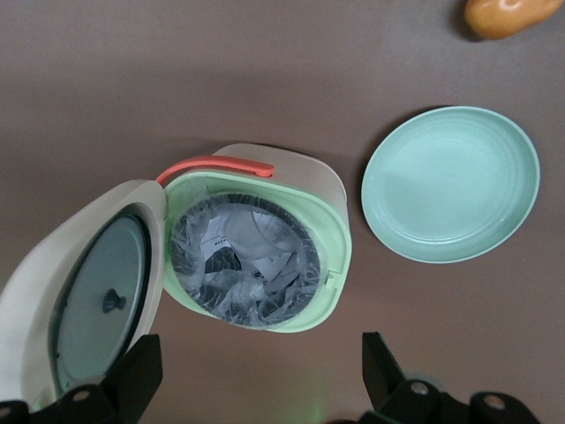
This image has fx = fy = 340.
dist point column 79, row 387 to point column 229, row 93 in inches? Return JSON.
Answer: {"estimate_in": 15.1}
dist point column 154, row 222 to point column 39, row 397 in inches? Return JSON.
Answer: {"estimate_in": 5.5}
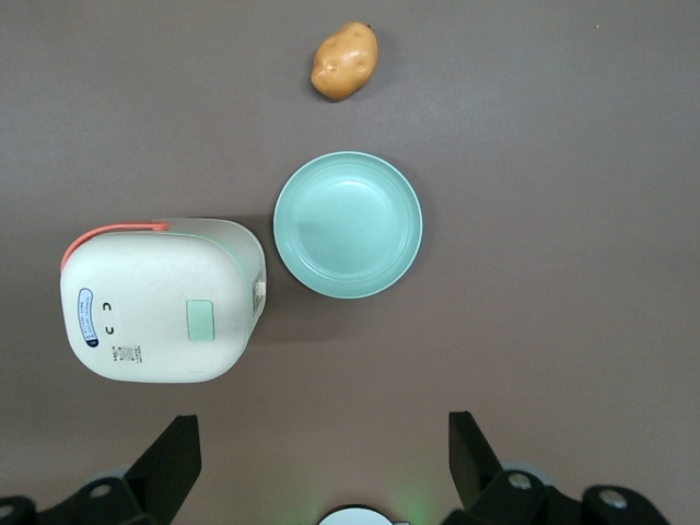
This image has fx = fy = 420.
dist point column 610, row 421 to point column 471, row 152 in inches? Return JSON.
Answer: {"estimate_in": 19.3}
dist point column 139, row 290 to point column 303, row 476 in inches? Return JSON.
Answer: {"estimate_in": 17.6}
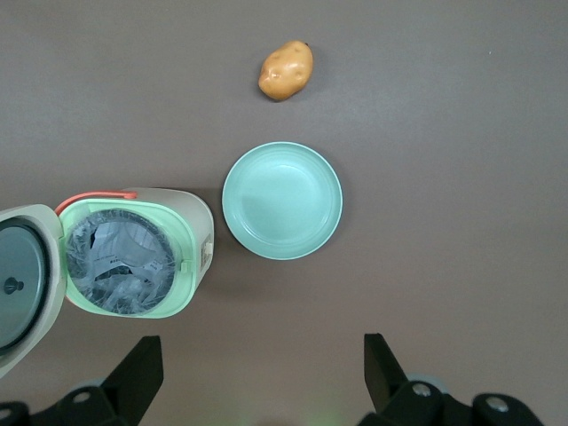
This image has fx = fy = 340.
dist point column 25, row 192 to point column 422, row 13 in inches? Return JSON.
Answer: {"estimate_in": 28.8}
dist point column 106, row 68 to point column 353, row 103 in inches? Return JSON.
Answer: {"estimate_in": 16.0}
